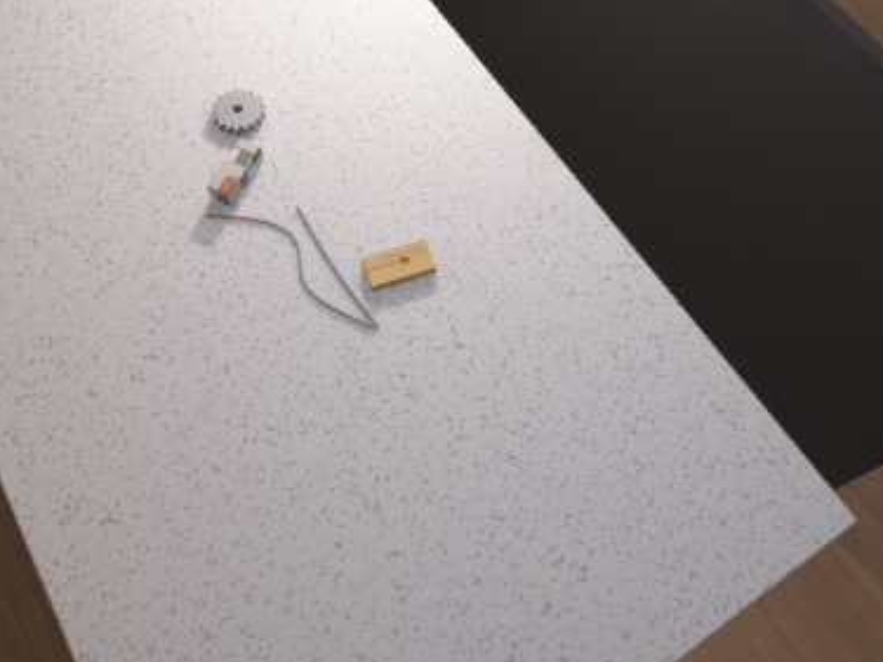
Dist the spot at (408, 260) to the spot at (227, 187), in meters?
about 0.196m

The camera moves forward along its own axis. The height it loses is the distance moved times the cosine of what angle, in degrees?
about 23 degrees

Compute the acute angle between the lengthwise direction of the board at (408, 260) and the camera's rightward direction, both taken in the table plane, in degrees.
about 20 degrees

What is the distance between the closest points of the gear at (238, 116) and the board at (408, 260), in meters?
about 0.197m

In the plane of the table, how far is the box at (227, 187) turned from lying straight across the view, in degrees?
about 66 degrees

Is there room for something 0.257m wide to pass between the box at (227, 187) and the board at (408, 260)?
no

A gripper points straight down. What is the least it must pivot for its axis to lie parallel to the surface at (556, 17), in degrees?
about 0 degrees

